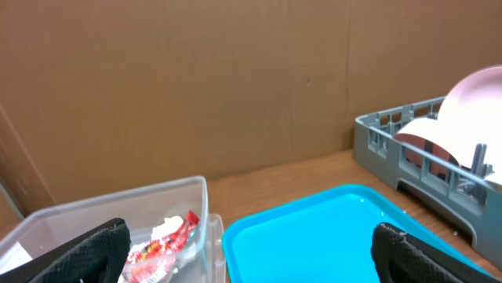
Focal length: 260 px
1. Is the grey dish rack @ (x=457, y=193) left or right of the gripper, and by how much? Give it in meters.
0.307m right
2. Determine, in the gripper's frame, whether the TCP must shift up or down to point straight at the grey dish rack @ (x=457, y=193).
down
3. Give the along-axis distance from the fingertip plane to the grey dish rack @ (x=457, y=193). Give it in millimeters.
234mm
